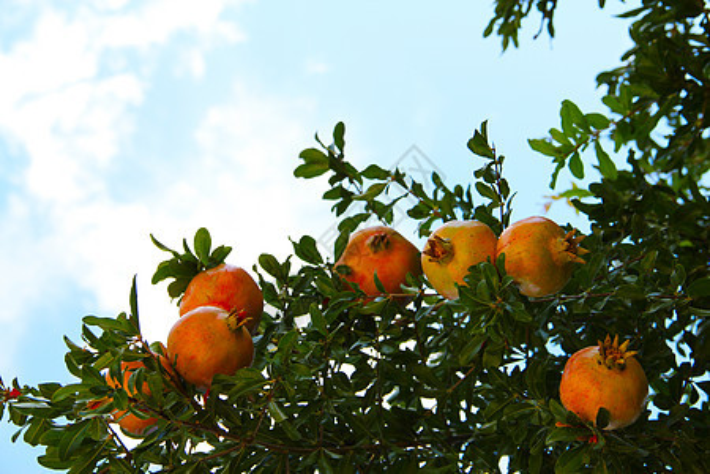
Does the width of the ripe pomegranate at x=605, y=383 exceed 7 cm? Answer: yes
Does the width of the pomegranate crown at x=614, y=353 exceed 7.1 cm? Answer: no
How long is it, the green leaf at x=134, y=308? Measure in centimeters. Answer: I'd put the green leaf at x=134, y=308 at 5.9 cm.
